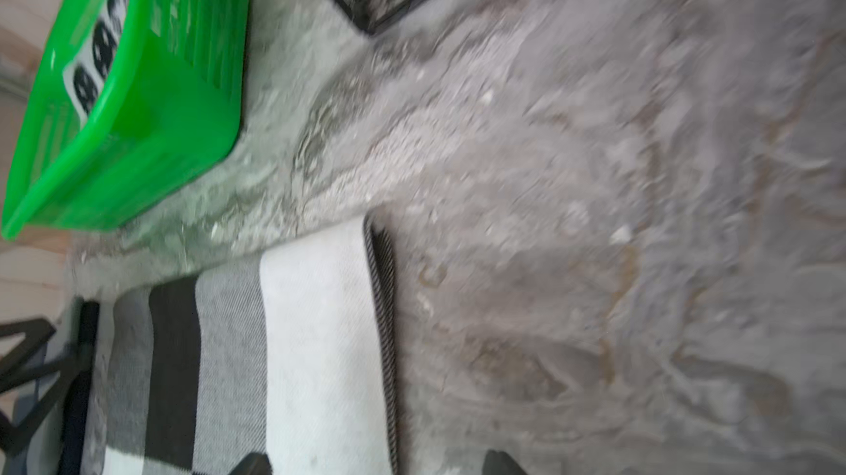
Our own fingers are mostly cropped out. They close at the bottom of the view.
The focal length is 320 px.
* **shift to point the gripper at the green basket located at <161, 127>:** Left by 167 mm, up by 78 mm.
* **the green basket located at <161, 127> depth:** 242 mm.
